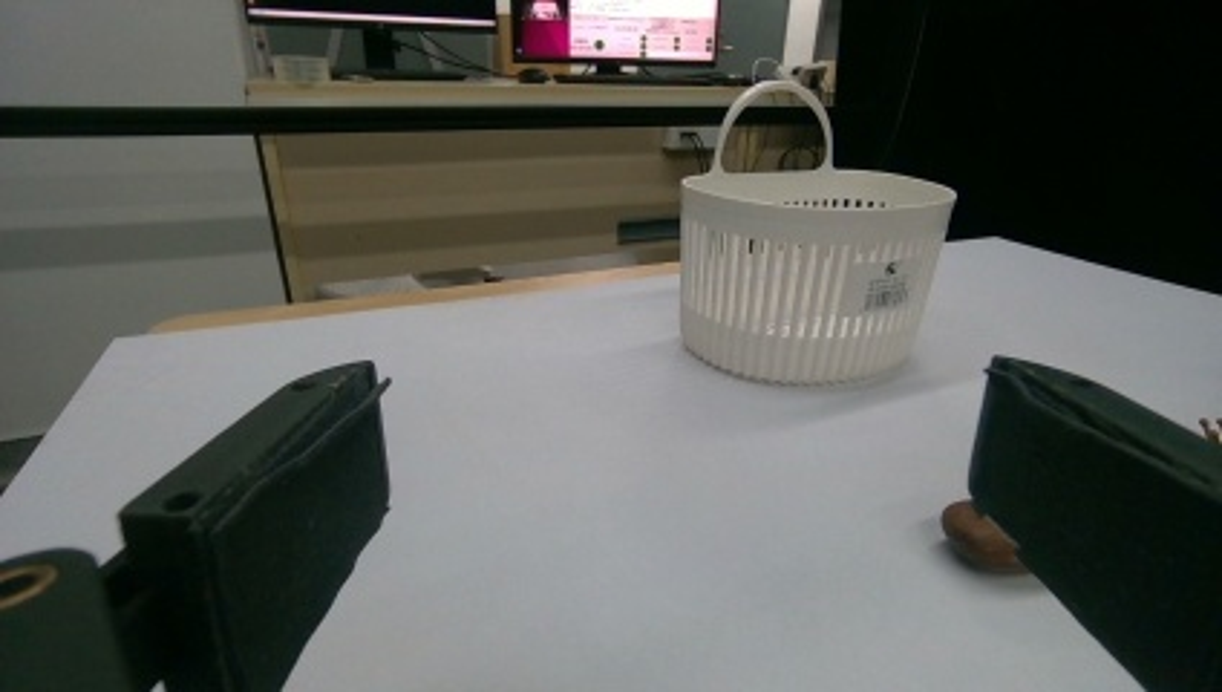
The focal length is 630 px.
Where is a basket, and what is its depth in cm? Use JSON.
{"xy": [808, 243], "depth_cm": 31.1}
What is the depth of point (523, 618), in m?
0.199
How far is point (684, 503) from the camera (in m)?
0.254
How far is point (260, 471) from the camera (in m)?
0.062
